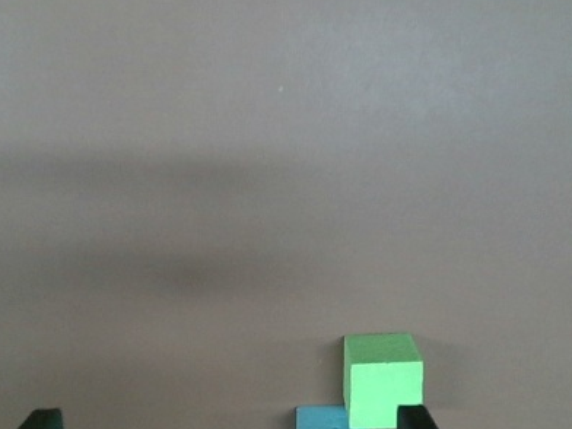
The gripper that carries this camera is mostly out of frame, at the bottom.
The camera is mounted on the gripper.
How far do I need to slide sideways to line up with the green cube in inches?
right: 4.2

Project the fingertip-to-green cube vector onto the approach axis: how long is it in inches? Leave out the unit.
11.3

